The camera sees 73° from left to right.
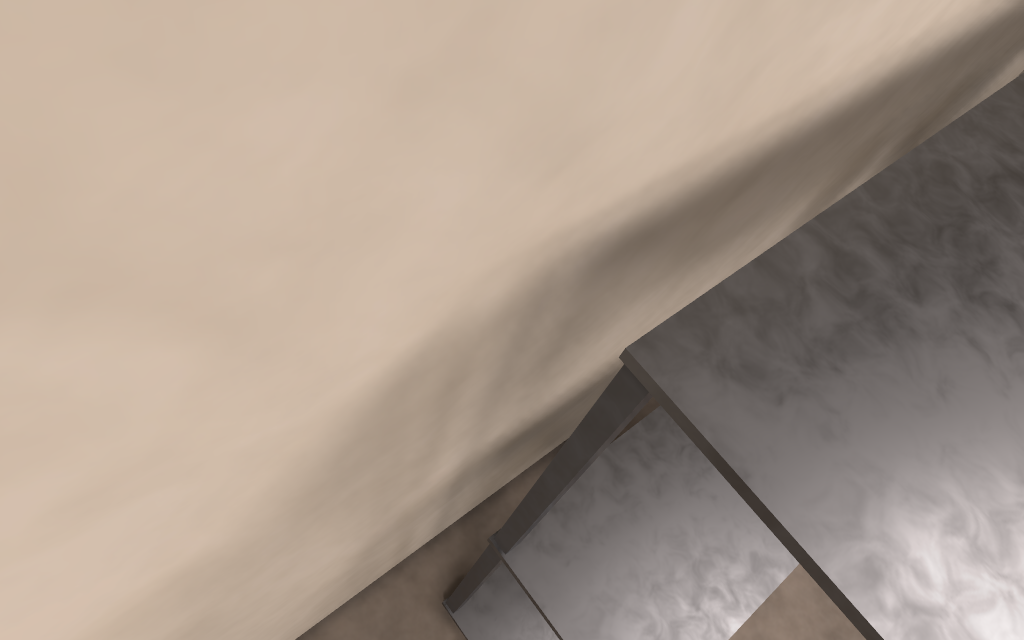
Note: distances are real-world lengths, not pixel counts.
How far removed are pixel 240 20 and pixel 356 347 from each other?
0.479 metres

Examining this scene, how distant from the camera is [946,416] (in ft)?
2.751

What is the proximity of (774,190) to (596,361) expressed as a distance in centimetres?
62.7

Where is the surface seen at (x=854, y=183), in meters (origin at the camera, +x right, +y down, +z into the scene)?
(1.217, -0.485, 2.468)

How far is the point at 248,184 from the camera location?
493mm

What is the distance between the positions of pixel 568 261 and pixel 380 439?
1.424ft

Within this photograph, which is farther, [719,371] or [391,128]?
[719,371]

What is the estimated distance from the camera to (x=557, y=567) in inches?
61.74

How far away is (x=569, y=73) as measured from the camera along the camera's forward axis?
65.6 centimetres

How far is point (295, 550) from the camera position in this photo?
1.375m

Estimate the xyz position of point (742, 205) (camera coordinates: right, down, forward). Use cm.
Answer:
(52.2, -25.9, 157.4)

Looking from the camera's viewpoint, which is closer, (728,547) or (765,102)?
(765,102)

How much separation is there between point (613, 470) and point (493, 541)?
351 millimetres

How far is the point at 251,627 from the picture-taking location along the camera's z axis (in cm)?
167.2

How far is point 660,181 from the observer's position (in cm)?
107.2

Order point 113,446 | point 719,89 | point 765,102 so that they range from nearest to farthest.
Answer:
point 113,446
point 719,89
point 765,102

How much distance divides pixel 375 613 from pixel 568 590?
106.5 cm

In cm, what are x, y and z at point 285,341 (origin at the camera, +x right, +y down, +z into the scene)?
(-22.9, 2.2, 70.1)

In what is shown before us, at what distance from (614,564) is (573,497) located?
17.6 cm

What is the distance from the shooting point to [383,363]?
91.6 cm

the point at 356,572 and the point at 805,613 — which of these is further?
the point at 805,613

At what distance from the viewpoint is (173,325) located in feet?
1.845

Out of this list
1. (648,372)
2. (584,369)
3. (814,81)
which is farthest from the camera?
(584,369)
